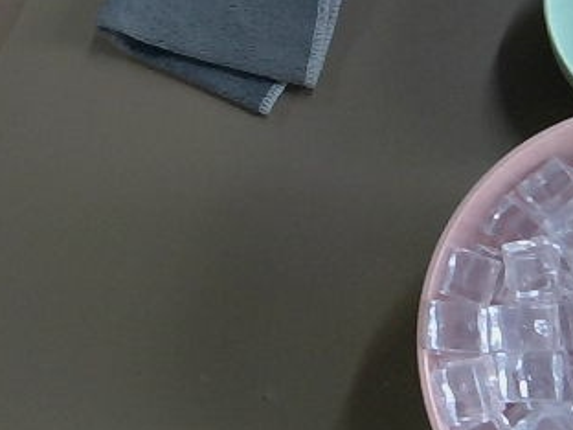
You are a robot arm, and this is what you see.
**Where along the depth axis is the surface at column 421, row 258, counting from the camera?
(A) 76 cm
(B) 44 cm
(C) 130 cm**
(B)

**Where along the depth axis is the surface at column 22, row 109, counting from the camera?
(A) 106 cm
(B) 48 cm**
(B)

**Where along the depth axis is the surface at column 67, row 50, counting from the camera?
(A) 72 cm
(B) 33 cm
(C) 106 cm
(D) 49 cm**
(D)

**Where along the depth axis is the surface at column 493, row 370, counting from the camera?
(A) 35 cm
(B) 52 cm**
(A)

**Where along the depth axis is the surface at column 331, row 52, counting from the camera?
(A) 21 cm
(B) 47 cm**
(B)

